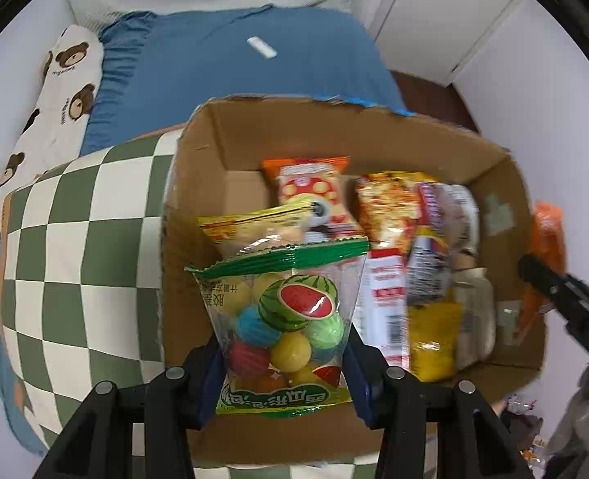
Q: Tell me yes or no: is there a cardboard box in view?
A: Yes, there is.
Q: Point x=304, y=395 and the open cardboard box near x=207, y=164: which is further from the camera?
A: open cardboard box near x=207, y=164
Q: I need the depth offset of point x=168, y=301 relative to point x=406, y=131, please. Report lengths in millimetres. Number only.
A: -70
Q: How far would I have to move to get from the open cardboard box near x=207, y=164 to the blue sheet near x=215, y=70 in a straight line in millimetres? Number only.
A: 764
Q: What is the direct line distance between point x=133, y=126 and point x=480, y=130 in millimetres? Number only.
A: 2172
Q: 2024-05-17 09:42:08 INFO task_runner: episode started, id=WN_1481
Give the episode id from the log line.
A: WN_1481
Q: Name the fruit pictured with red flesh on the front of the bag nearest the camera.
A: A watermelon
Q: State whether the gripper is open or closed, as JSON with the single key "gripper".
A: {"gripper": "closed"}
